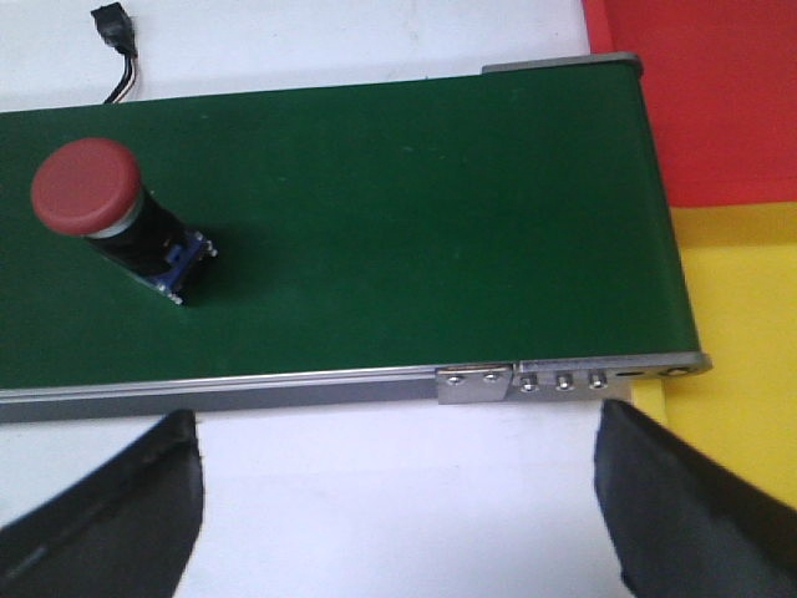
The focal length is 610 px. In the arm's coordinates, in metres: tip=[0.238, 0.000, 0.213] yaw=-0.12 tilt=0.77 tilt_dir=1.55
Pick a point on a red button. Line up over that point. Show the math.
Red button: at (87, 186)
Spot straight below the gripper: (452, 514)
Error right in the image ≈ -0.109 m
Error up in the image ≈ 0.096 m
Image right, in the arm's axes = (cos(yaw), sin(yaw)) = (cos(-0.12), sin(-0.12)) = (0.993, -0.120)
Image up, in the arm's axes = (-sin(yaw), cos(yaw)) = (0.120, 0.993)
Move = error right × image right + error up × image up = -0.109 × (0.993, -0.120) + 0.096 × (0.120, 0.993) = (-0.097, 0.108) m
Goal = tip + move = (0.238, 0.000) + (-0.097, 0.108) = (0.141, 0.108) m
Distance to move = √((-0.097)² + 0.108²) = 0.145 m
Lined up to begin with (within 0.02 m)? 0.145 ≥ 0.02, so no
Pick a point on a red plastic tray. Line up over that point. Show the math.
Red plastic tray: at (717, 56)
Spot straight below the gripper: (452, 514)
Error right in the image ≈ 0.177 m
Error up in the image ≈ 0.260 m
Image right, in the arm's axes = (cos(yaw), sin(yaw)) = (cos(-0.12), sin(-0.12)) = (0.993, -0.120)
Image up, in the arm's axes = (-sin(yaw), cos(yaw)) = (0.120, 0.993)
Move = error right × image right + error up × image up = 0.177 × (0.993, -0.120) + 0.260 × (0.120, 0.993) = (0.207, 0.237) m
Goal = tip + move = (0.238, 0.000) + (0.207, 0.237) = (0.445, 0.237) m
Distance to move = √(0.207² + 0.237²) = 0.315 m
Lined up to begin with (within 0.02 m)? 0.315 ≥ 0.02, so no
